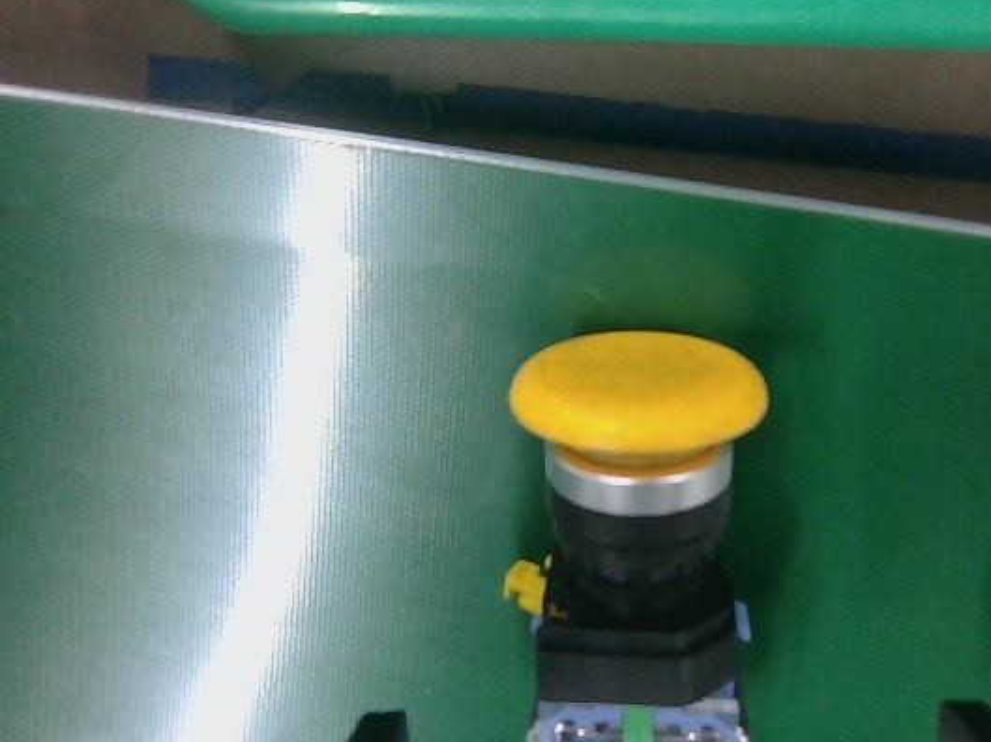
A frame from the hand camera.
How much distance separates the camera from the yellow button @ [634, 398]?
5 inches
